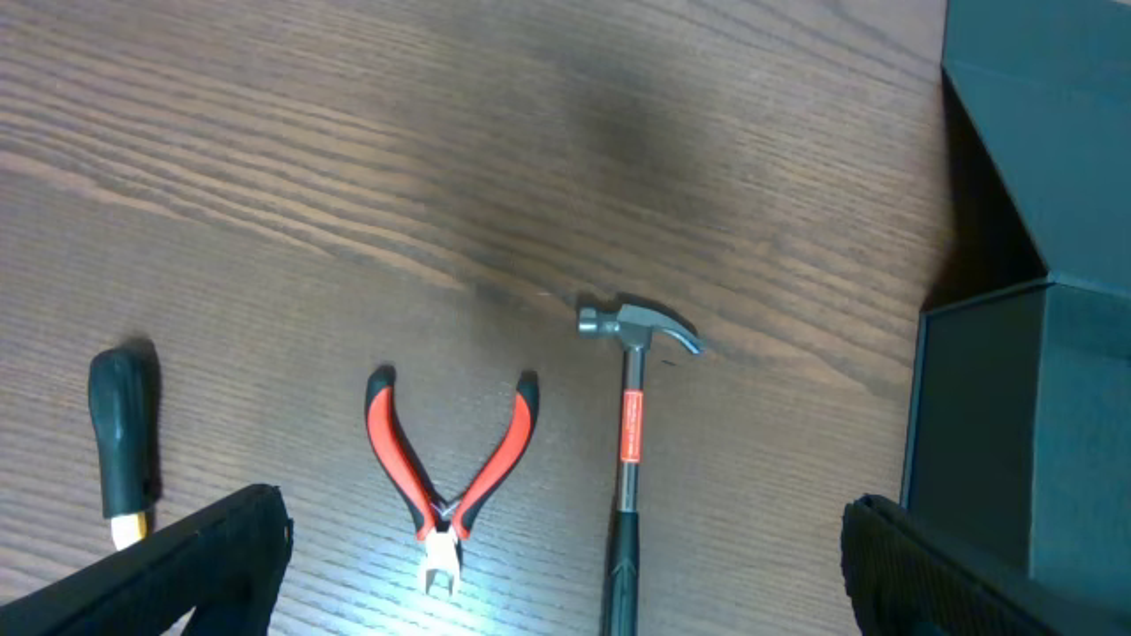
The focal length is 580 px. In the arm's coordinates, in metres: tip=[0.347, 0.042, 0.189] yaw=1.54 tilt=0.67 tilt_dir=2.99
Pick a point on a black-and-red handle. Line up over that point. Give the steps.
Black-and-red handle: at (500, 465)
Going straight down, the gripper lands at: (526, 467)
Offset right in the image ≈ -0.012 m
Offset up in the image ≈ 0.002 m
Image right, in the arm's axes = (cos(yaw), sin(yaw)) = (cos(1.54), sin(1.54)) = (0.031, 1.000)
Image up, in the arm's axes = (-sin(yaw), cos(yaw)) = (-1.000, 0.031)
Move = offset right × image right + offset up × image up = -0.012 × (0.031, 1.000) + 0.002 × (-1.000, 0.031) = (-0.002, -0.012) m
Target = tip + move = (0.347, 0.042) + (-0.002, -0.012) = (0.345, 0.030) m
Distance to move = √((-0.002)² + (-0.012)²) = 0.012 m
Lined up before moving (within 0.02 m)? 0.012 < 0.02, so yes
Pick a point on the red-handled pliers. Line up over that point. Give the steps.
Red-handled pliers: at (442, 518)
Going straight down, the gripper lands at: (526, 467)
Offset right in the image ≈ -0.039 m
Offset up in the image ≈ -0.024 m
Image right, in the arm's axes = (cos(yaw), sin(yaw)) = (cos(1.54), sin(1.54)) = (0.031, 1.000)
Image up, in the arm's axes = (-sin(yaw), cos(yaw)) = (-1.000, 0.031)
Move = offset right × image right + offset up × image up = -0.039 × (0.031, 1.000) + (-0.024) × (-1.000, 0.031) = (0.023, -0.040) m
Target = tip + move = (0.347, 0.042) + (0.023, -0.040) = (0.370, 0.002) m
Distance to move = √(0.023² + (-0.040)²) = 0.046 m
Lined up before moving (within 0.02 m)? 0.046 ≥ 0.02, so no
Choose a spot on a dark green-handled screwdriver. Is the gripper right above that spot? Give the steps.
Dark green-handled screwdriver: at (124, 368)
Going straight down, the gripper lands at: (526, 467)
Offset right in the image ≈ -0.188 m
Offset up in the image ≈ 0.043 m
Image right, in the arm's axes = (cos(yaw), sin(yaw)) = (cos(1.54), sin(1.54)) = (0.031, 1.000)
Image up, in the arm's axes = (-sin(yaw), cos(yaw)) = (-1.000, 0.031)
Move = offset right × image right + offset up × image up = -0.188 × (0.031, 1.000) + 0.043 × (-1.000, 0.031) = (-0.049, -0.187) m
Target = tip + move = (0.347, 0.042) + (-0.049, -0.187) = (0.298, -0.145) m
Distance to move = √((-0.049)² + (-0.187)²) = 0.193 m
Lined up (within 0.02 m)? 0.193 ≥ 0.02, so no
